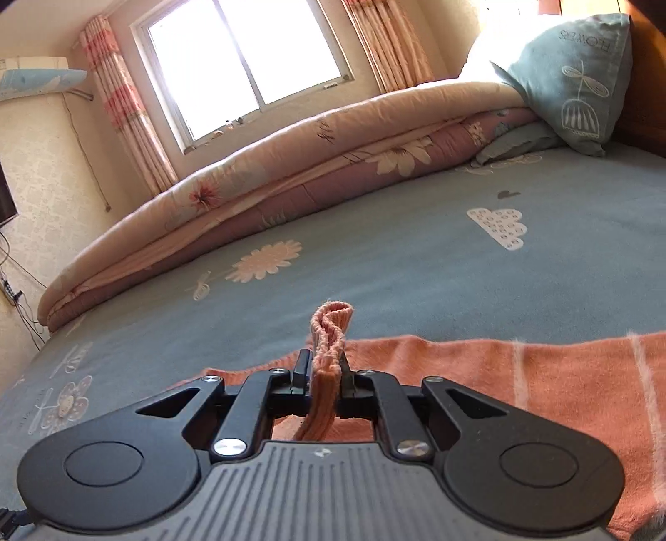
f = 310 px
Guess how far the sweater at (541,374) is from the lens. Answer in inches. approx. 6.6 inches
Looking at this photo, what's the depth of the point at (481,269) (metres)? approx. 0.296 metres
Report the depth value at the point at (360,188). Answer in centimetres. approx. 67.1 centimetres
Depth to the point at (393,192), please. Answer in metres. approx. 0.622 metres
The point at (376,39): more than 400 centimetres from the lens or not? no
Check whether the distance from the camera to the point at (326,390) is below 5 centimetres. no
